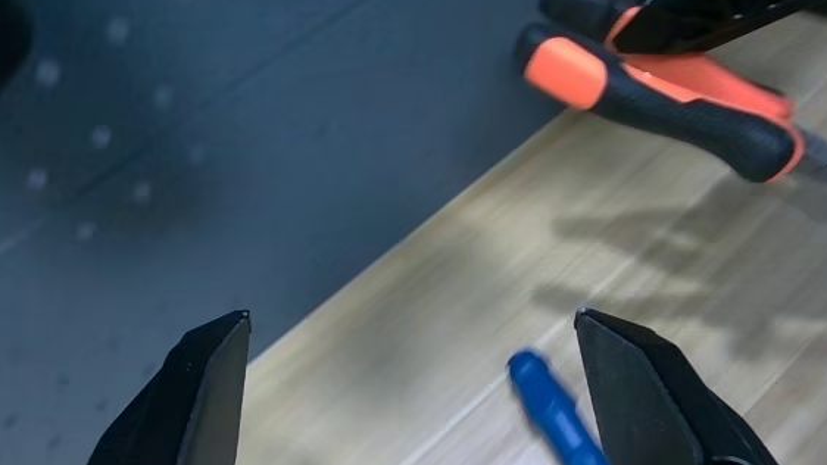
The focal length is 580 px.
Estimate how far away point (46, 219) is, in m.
0.209
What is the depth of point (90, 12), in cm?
18.2
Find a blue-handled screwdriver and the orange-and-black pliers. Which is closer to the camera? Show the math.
Blue-handled screwdriver: at (548, 402), depth ≈ 25.6 cm
Orange-and-black pliers: at (687, 99), depth ≈ 16.8 cm
Depths: 16.8 < 25.6
Answer: orange-and-black pliers
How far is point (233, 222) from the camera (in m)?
0.263
